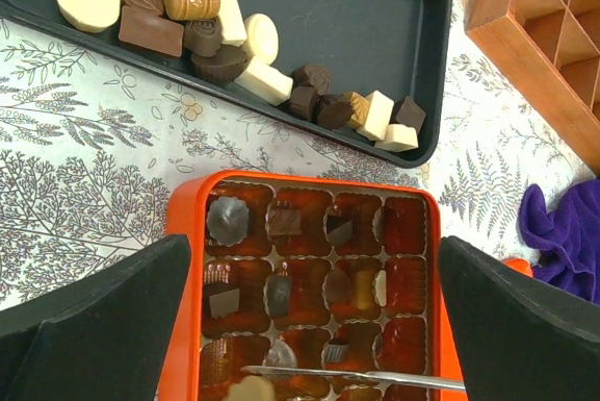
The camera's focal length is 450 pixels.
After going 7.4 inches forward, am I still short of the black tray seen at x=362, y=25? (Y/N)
Y
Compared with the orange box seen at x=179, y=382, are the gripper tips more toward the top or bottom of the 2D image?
top
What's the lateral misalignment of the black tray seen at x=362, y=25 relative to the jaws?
right 1.5 inches
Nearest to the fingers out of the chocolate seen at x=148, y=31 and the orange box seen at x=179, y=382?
the orange box
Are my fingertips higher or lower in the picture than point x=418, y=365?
higher
